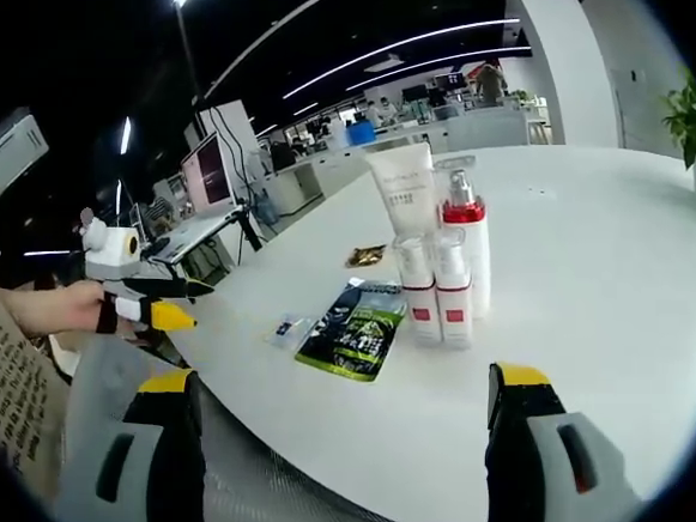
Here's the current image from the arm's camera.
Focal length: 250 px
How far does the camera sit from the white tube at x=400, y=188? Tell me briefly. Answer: 8.5 inches from the camera.
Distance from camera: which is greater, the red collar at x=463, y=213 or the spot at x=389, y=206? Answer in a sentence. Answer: I'd go with the spot at x=389, y=206.
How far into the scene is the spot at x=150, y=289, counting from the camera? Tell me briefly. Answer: Roughly 10.4 inches from the viewpoint.
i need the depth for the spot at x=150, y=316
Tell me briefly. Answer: About 7.7 inches from the camera.
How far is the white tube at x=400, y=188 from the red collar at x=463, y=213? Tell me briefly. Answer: Roughly 2.4 inches in a straight line.
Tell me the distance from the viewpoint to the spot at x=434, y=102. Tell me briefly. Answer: About 153.6 inches from the camera.
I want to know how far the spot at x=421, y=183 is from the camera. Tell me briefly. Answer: Approximately 8.1 inches.
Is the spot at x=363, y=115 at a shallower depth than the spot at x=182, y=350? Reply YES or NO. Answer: NO
